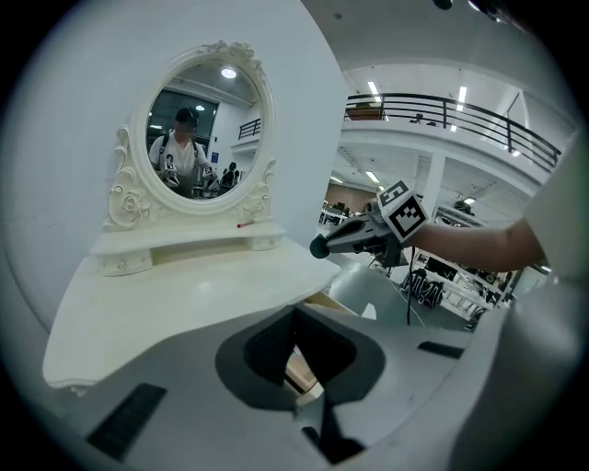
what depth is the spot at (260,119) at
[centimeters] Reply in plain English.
Approximately 51.8 centimeters.
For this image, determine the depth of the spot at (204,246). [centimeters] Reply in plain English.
Somewhere near 51.8 centimeters.
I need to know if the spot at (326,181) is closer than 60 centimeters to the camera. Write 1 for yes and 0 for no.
0
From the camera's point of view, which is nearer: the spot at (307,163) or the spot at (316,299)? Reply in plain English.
The spot at (316,299), it seems.
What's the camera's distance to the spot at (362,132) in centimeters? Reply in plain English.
227.7 centimeters.
